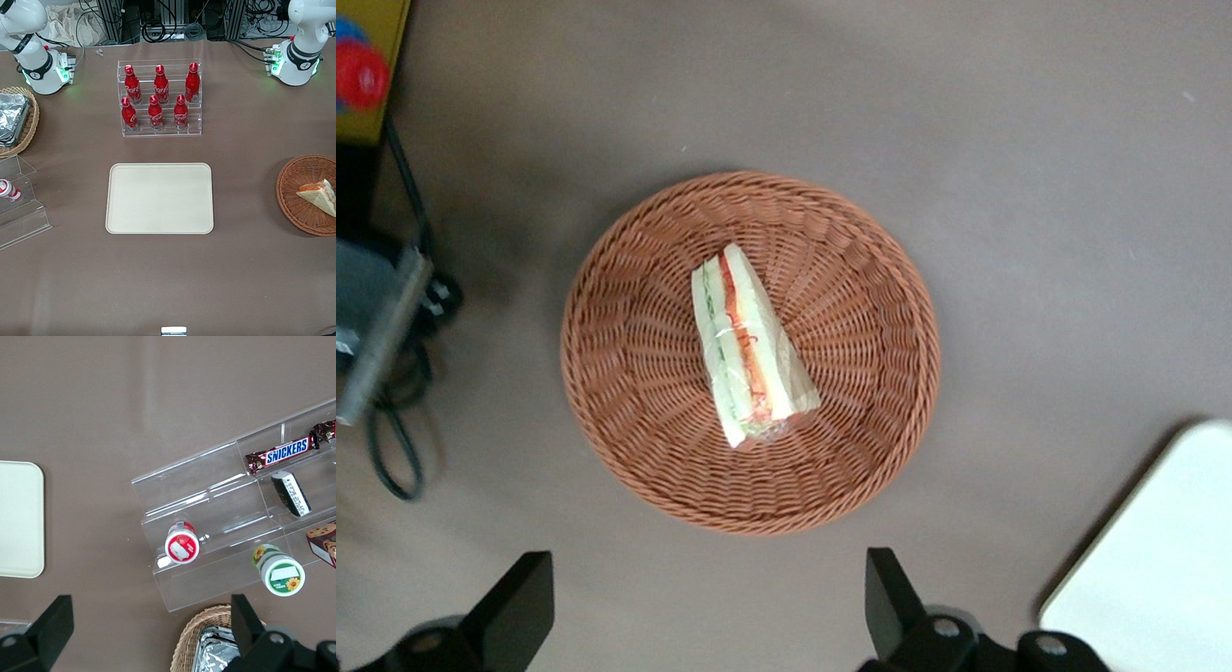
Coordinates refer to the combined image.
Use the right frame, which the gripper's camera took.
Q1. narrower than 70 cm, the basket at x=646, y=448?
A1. yes

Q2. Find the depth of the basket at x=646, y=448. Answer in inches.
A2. 18.4

